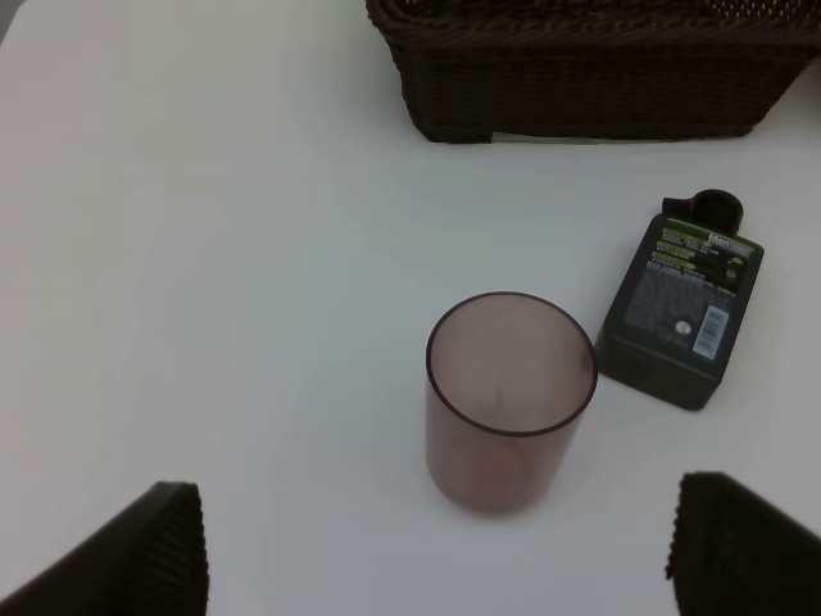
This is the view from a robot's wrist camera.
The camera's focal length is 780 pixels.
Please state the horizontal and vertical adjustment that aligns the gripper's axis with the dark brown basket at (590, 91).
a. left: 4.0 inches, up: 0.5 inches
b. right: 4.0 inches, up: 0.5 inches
b
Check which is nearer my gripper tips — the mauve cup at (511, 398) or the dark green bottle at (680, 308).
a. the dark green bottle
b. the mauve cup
b
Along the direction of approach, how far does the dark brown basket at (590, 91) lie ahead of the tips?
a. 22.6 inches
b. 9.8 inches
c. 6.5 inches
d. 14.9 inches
d
